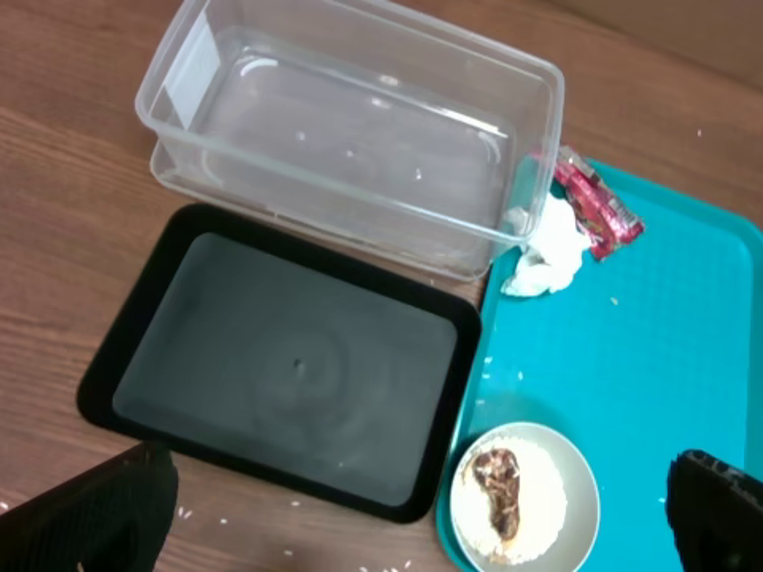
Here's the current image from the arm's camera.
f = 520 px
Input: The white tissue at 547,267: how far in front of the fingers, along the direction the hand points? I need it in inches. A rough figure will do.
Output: 14 in
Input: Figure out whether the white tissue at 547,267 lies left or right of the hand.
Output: right
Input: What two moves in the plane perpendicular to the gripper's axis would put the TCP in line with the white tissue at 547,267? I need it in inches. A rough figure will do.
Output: right 4 in, down 5 in
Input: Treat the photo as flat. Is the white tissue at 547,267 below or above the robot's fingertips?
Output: above
